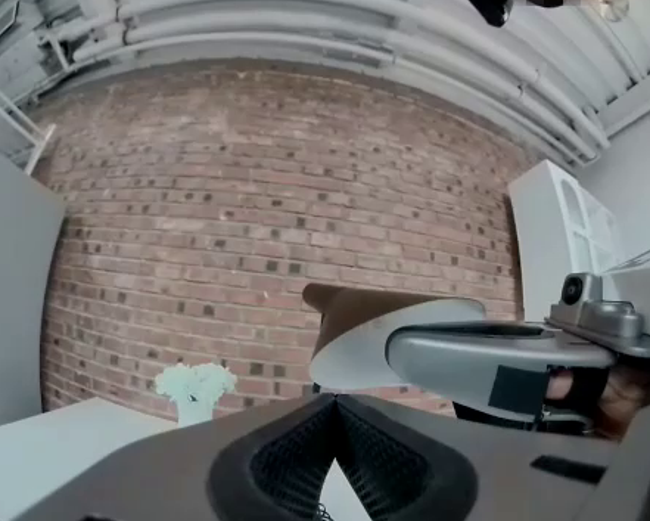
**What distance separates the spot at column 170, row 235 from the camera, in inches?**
29.2

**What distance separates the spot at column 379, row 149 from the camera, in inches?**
38.8

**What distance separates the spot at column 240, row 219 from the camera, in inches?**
31.3

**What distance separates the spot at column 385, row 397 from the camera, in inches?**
27.3

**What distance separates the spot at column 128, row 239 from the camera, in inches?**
28.2

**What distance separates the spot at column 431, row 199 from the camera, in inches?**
37.5

